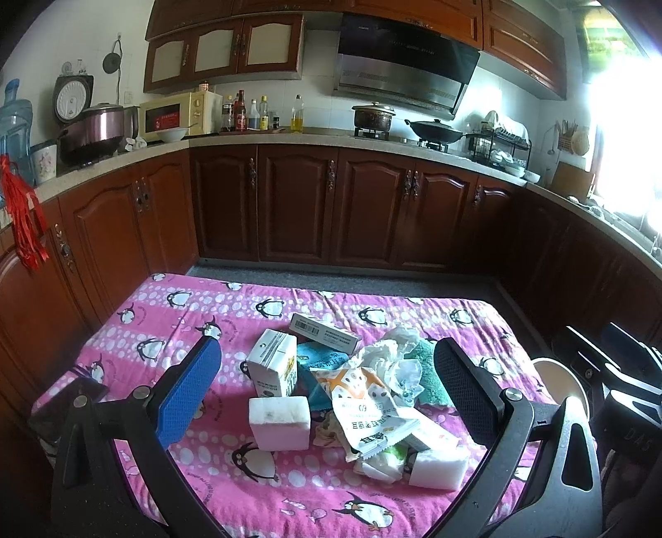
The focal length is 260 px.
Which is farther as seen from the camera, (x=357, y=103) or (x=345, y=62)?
(x=357, y=103)

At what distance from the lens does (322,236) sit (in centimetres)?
137.4

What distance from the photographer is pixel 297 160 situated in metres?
1.153

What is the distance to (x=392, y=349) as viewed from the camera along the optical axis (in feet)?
1.081

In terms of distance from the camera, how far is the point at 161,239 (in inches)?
38.02

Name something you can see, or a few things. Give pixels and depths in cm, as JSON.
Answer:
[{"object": "orange-and-white snack wrapper", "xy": [363, 410], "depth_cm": 23.8}, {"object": "small white carton", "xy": [273, 364], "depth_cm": 21.5}, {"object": "white foam block", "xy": [279, 422], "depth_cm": 19.6}, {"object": "tabletop", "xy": [174, 319], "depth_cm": 39.2}, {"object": "flat barcoded box", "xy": [323, 331], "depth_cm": 35.9}]

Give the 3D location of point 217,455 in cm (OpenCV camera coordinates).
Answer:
(-12.8, 21.2, 21.7)

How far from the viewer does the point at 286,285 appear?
1369mm

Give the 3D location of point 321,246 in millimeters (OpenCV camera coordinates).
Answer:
(-34, -137, 1402)

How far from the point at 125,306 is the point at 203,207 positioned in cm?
98.9

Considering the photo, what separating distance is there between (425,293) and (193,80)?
1.948 m

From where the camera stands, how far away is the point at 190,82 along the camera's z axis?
3.559 ft

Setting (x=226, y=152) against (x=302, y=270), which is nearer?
(x=226, y=152)

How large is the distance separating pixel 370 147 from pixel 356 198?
277mm

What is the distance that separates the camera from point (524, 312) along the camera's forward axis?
1219 mm

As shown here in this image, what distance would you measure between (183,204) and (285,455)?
126.1cm

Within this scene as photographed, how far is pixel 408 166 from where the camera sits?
1176 millimetres

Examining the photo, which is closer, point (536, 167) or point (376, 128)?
point (376, 128)
